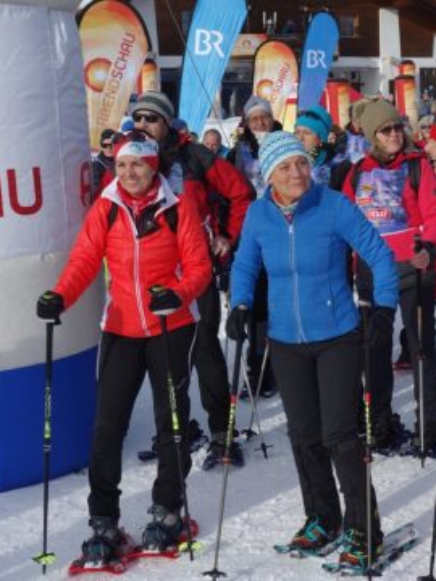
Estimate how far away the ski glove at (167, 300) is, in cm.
513.0
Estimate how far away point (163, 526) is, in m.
5.242
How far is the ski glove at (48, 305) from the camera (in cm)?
496.6
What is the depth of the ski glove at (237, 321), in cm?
490.2
